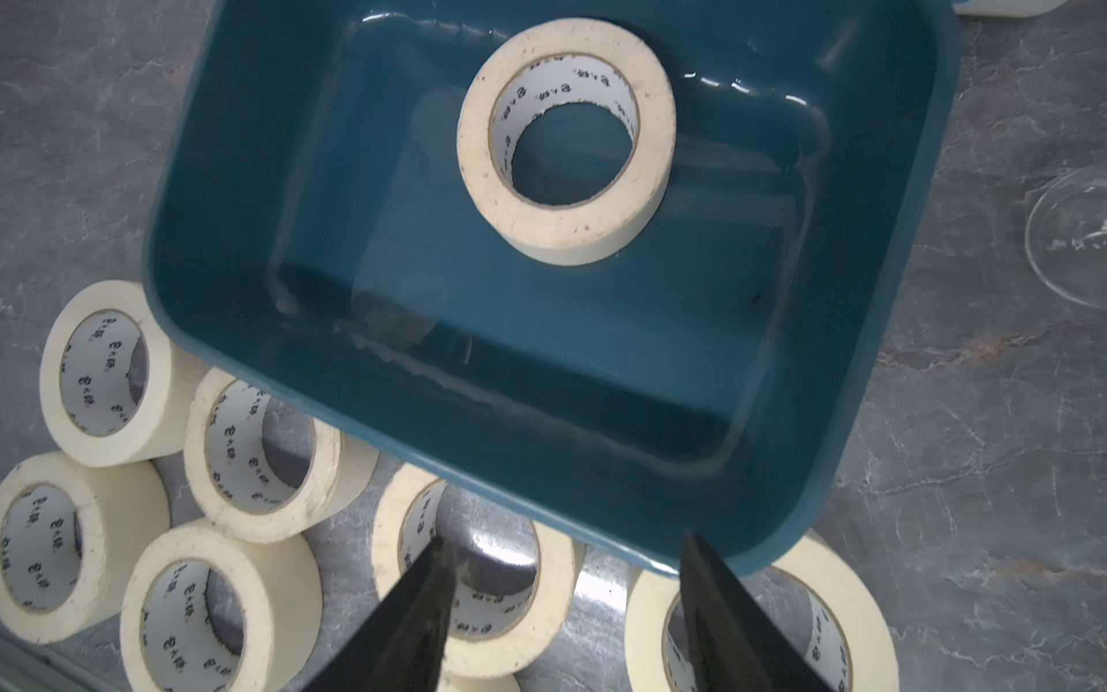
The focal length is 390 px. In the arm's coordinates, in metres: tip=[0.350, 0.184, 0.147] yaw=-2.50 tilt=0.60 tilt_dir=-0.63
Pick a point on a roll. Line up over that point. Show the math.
Roll: at (571, 61)
Spot straight below the gripper: (608, 458)
Error right in the picture: about -0.015 m
Error up in the picture: about 0.196 m
Picture right, in the arm's axes = (cos(yaw), sin(yaw)) = (cos(-2.50), sin(-2.50)) = (-0.801, -0.598)
Picture up, in the arm's axes = (-sin(yaw), cos(yaw)) = (0.598, -0.801)
Move = error right * picture right + error up * picture up = -0.015 * (-0.801, -0.598) + 0.196 * (0.598, -0.801) = (0.129, -0.148) m
Goal = tip + move = (0.350, 0.184) + (0.129, -0.148) = (0.479, 0.036) m
Length of the move = sqrt(0.129^2 + (-0.148)^2) = 0.196 m
Lined up to begin with (within 0.02 m)? 0.196 >= 0.02, so no
